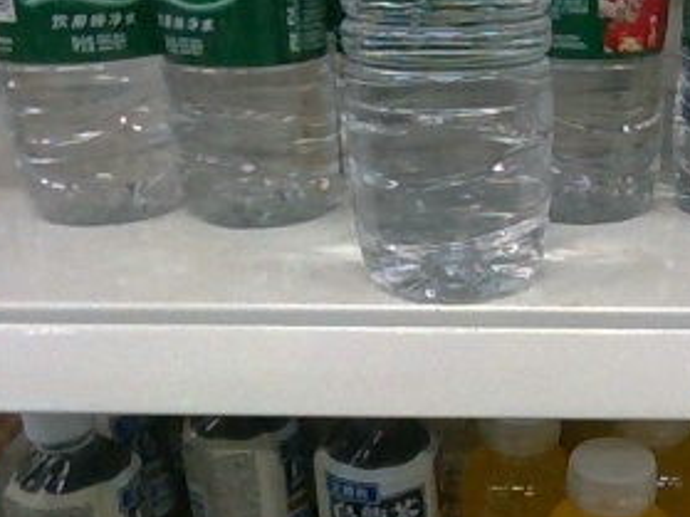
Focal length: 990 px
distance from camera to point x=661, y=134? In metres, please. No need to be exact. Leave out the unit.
0.39
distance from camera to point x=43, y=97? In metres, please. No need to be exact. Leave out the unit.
0.40
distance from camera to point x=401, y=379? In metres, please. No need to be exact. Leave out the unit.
0.31
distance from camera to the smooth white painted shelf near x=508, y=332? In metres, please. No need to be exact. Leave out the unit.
0.30
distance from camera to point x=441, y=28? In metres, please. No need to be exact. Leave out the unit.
0.29
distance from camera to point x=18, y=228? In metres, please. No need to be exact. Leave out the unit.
0.42
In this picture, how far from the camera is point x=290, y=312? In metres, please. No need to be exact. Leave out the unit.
0.33
